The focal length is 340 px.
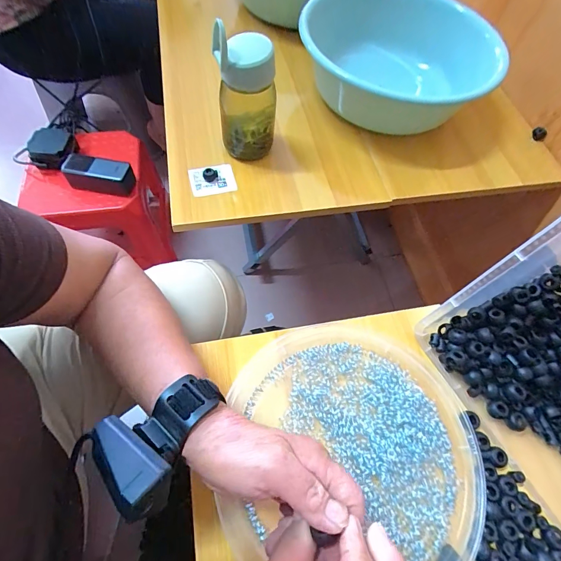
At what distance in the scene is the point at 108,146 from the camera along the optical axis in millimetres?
749

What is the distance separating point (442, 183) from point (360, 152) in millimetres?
143

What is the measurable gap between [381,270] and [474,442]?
2.482 feet

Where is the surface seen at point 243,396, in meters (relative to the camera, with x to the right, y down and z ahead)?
(-0.036, 0.112, 0.332)

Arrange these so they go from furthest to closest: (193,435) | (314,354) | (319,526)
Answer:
(314,354), (193,435), (319,526)

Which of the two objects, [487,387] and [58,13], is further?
[58,13]

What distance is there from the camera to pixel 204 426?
0.791 feet

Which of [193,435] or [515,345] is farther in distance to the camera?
[515,345]

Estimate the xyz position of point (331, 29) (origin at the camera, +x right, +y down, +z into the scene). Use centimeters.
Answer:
(8.7, -43.2, 57.9)

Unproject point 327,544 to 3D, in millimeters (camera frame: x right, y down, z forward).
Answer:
(30, 169, 222)

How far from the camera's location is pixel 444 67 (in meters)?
0.554

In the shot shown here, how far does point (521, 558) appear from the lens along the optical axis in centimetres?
28.9

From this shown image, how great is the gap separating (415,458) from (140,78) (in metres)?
0.869

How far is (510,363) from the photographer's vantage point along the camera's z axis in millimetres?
343

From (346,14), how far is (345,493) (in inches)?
27.15

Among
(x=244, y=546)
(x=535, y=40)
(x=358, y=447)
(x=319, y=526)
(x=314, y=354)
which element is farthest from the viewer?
(x=535, y=40)

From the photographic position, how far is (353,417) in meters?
0.328

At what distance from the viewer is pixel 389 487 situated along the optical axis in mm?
306

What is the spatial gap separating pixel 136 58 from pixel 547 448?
35.22 inches

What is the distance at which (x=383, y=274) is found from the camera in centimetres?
105.2

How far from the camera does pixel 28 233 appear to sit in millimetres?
247

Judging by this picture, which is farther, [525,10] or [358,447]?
[525,10]

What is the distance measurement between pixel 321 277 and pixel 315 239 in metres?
0.140
